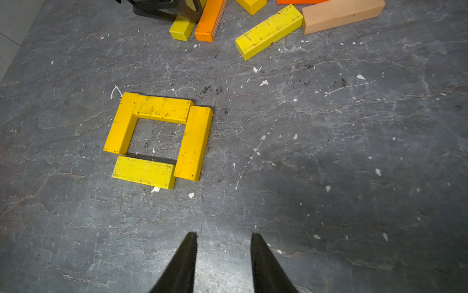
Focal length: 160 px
1. length the yellow building block @ (189,164) please
(a) 8.9 centimeters
(b) 4.2 centimeters
(a) 8.9 centimeters
2. Is the yellow building block @ (189,164) more than 6.5 centimeters wide, edge to edge?
(a) No
(b) Yes
(a) No
